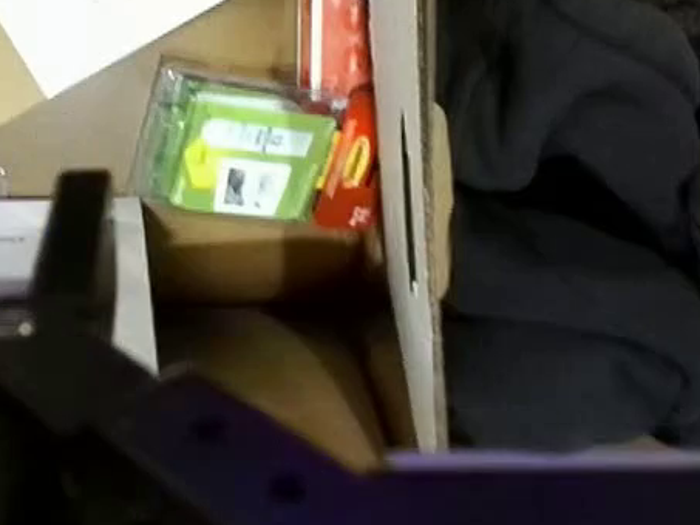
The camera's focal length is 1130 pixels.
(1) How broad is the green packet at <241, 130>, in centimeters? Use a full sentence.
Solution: The width of the green packet at <241, 130> is 11.8 centimeters.
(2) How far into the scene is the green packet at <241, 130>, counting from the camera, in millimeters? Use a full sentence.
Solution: The camera is separated from the green packet at <241, 130> by 699 millimeters.
